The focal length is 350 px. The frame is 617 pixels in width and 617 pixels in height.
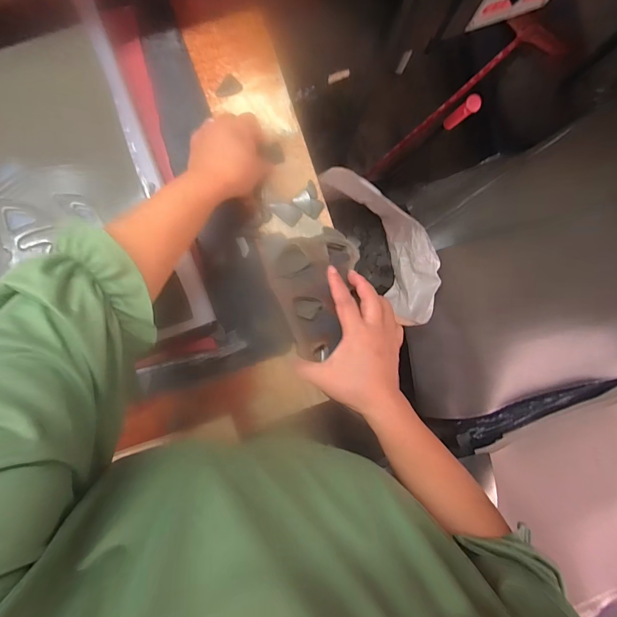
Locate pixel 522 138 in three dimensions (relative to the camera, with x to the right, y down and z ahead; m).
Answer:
(0.837, -0.663, 1.358)

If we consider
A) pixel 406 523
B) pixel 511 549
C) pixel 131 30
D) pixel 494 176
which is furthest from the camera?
pixel 494 176

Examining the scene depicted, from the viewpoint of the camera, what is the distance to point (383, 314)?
38.6cm

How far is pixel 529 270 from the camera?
3.699 ft

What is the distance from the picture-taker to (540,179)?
1067mm

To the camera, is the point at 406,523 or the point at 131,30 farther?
the point at 131,30

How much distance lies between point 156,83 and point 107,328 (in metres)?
0.347

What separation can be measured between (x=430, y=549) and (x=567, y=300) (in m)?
1.161

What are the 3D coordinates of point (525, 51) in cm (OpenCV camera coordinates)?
(79.0, -93.8, 126.7)

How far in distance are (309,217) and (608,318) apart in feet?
3.837

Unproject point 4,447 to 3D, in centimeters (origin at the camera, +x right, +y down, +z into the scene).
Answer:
(-15.4, 7.0, 17.6)

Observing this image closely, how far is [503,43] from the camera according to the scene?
1.321m

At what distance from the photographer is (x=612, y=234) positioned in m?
1.071

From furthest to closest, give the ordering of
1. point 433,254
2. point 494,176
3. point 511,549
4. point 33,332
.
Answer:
point 494,176 → point 433,254 → point 511,549 → point 33,332

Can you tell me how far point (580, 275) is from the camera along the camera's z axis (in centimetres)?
109.8

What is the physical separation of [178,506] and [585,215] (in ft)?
4.360

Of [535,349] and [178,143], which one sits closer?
[178,143]

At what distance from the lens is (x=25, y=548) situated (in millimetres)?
166

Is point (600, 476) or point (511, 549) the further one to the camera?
point (600, 476)

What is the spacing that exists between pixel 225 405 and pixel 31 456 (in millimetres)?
270

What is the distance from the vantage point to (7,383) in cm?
19.4

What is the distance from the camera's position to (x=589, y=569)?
1214 mm

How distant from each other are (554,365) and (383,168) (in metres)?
0.919
